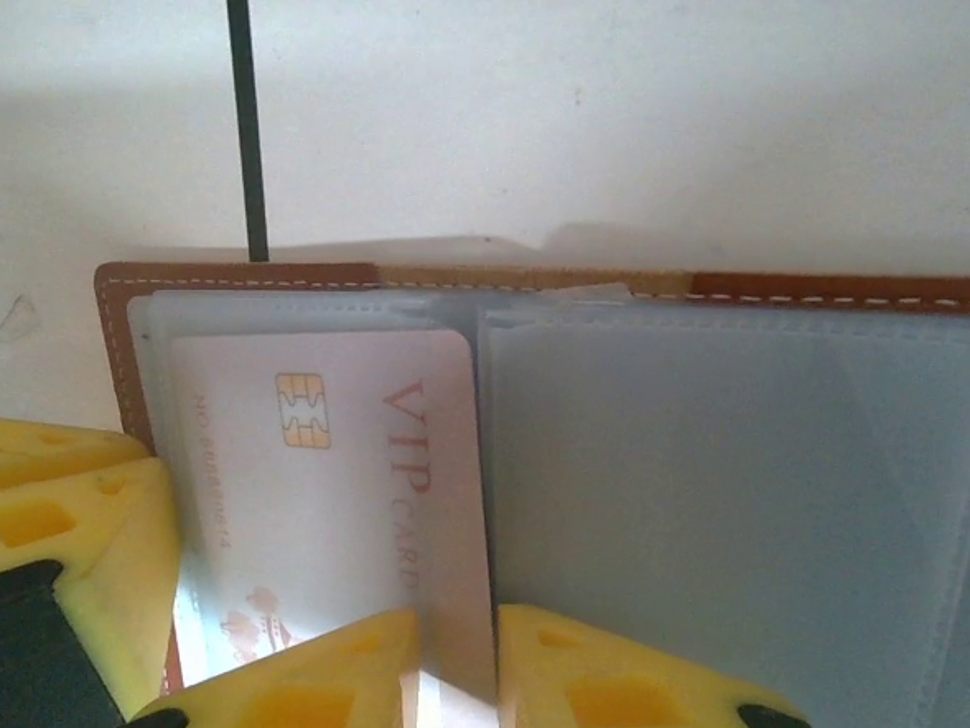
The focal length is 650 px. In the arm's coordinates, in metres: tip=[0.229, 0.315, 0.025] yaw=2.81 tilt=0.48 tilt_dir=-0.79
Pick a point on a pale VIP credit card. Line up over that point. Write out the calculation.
Pale VIP credit card: at (331, 448)
Spot straight below the gripper: (456, 642)
Offset right in the image ≈ -0.018 m
Offset up in the image ≈ 0.028 m
Image right, in the arm's axes = (cos(yaw), sin(yaw)) = (cos(2.81), sin(2.81)) = (-0.946, 0.326)
Image up, in the arm's axes = (-sin(yaw), cos(yaw)) = (-0.326, -0.946)
Move = offset right · image right + offset up · image up = -0.018 · (-0.946, 0.326) + 0.028 · (-0.326, -0.946) = (0.008, -0.032) m
New position = tip + move = (0.229, 0.315) + (0.008, -0.032) = (0.237, 0.283) m
Distance to move = √(0.008² + (-0.032)²) = 0.033 m
Lined up before the move (within 0.02 m)? 0.033 ≥ 0.02, so no
